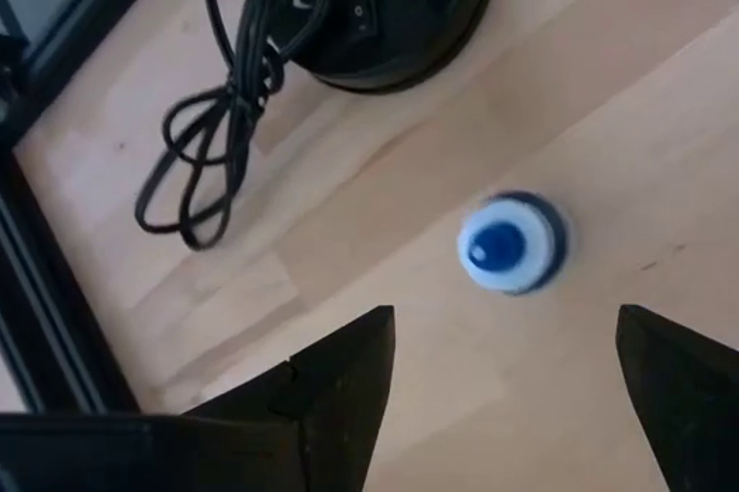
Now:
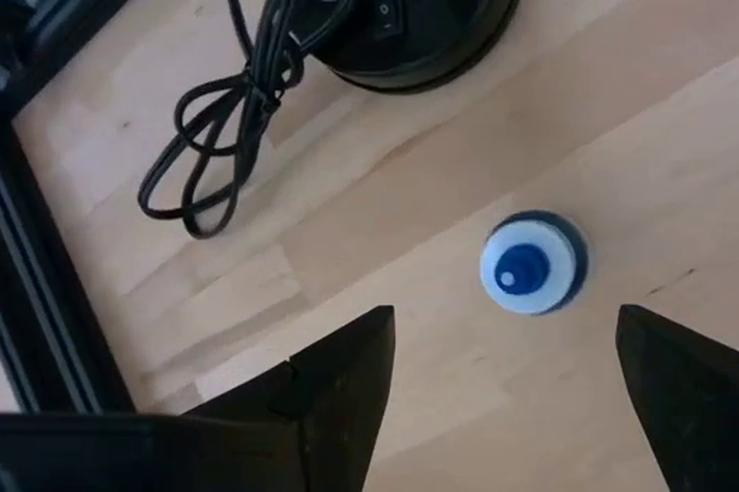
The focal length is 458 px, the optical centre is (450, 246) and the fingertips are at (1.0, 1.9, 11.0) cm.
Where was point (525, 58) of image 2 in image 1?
[500, 48]
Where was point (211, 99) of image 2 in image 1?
[197, 111]
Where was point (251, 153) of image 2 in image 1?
[240, 164]
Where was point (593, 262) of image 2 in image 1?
[576, 241]
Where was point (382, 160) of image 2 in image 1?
[367, 162]
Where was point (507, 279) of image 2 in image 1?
[479, 254]
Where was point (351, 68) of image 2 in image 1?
[331, 71]
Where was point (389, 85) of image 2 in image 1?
[369, 85]
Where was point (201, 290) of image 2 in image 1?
[203, 302]
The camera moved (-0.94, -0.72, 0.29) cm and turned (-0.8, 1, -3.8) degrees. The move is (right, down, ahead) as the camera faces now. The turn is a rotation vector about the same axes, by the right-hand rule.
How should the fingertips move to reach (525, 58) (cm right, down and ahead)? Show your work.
Same point in image 1: (500, 48)
Lens distortion: small
Corrected for the turn = (500, 48) rotated by (0.8, -1, 3.8) degrees = (505, 44)
Parallax in x = 505 - 525 = -20 px
Pixels from centre = 505 - 450 = 55 px
Depth = (focal length * move right - pixels from centre * move ahead) / parallax = (458 * (-0.94) - 55 * 0.29) / (-20) = (-430.52 - 15.95) / (-20) = -446.47 / (-20) = 22.3 cm
Right of the camera = (x - centre x) * depth / focal length = (525 - 450) * 22.3 / 458 = 3.7 cm
Down from the camera = (y - centre y) * depth / focal length = (58 - 246) * 22.3 / 458 = -9.2 cm
From the fingertips = (right, down, depth) - fingertips = (3.7, -9.2, 22.3) - (1.0, 1.9, 11.0) = (2.7, -11.1, 11.3) cm
Between the fingers? no
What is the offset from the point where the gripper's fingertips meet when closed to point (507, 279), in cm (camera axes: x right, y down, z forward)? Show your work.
Same point in image 1: (479, 254)
Lens distortion: small
Corrected for the turn = (479, 254) rotated by (0.8, -1, 3.8) degrees = (471, 249)
Parallax in x = 471 - 507 = -36 px
Pixels from centre = 471 - 450 = 21 px
Depth = (focal length * move right - pixels from centre * move ahead) / parallax = (458 * (-0.94) - 21 * 0.29) / (-36) = (-430.52 - 6.09) / (-36) = -436.61 / (-36) = 12.1 cm
Right of the camera = (x - centre x) * depth / focal length = (507 - 450) * 12.1 / 458 = 1.5 cm
Down from the camera = (y - centre y) * depth / focal length = (279 - 246) * 12.1 / 458 = 0.9 cm
From the fingertips = (right, down, depth) - fingertips = (1.5, 0.9, 12.1) - (1.0, 1.9, 11.0) = (0.5, -1.0, 1.1) cm
Between the fingers? maybe
